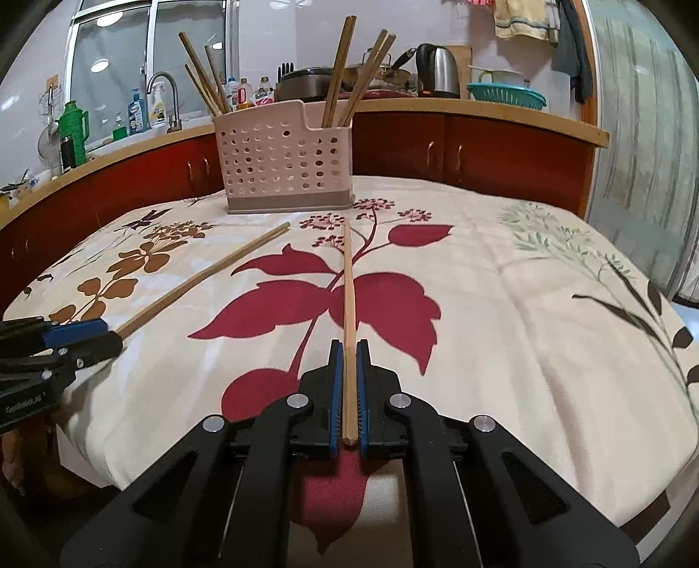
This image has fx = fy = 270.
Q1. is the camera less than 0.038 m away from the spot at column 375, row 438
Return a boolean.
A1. False

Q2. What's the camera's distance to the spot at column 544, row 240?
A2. Approx. 0.261 m

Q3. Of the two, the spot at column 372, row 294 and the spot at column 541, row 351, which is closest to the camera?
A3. The spot at column 541, row 351

